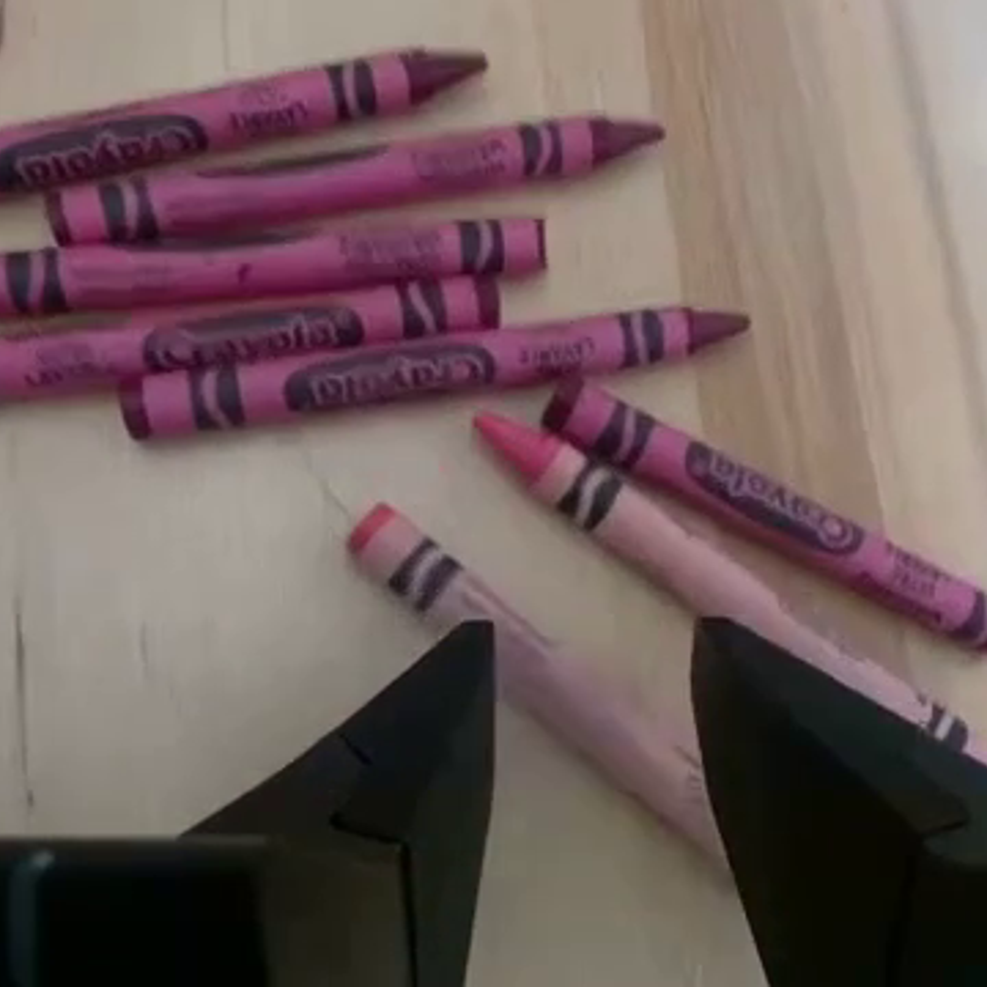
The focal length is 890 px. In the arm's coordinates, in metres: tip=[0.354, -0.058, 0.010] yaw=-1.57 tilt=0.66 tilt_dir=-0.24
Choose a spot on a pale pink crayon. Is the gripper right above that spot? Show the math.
Pale pink crayon: at (651, 763)
Going straight down, the gripper lands at: (574, 663)
Error right in the image ≈ 0.011 m
Error up in the image ≈ -0.013 m
Image right, in the arm's axes = (cos(yaw), sin(yaw)) = (cos(-1.57), sin(-1.57)) = (0.001, -1.000)
Image up, in the arm's axes = (-sin(yaw), cos(yaw)) = (1.000, 0.001)
Move = error right * image right + error up * image up = 0.011 * (0.001, -1.000) + (-0.013) * (1.000, 0.001) = (-0.013, -0.011) m
Goal = tip + move = (0.354, -0.058) + (-0.013, -0.011) = (0.341, -0.069) m
Length of the move = sqrt((-0.013)^2 + (-0.011)^2) = 0.017 m
Lined up (within 0.02 m)? 0.017 < 0.02, so yes
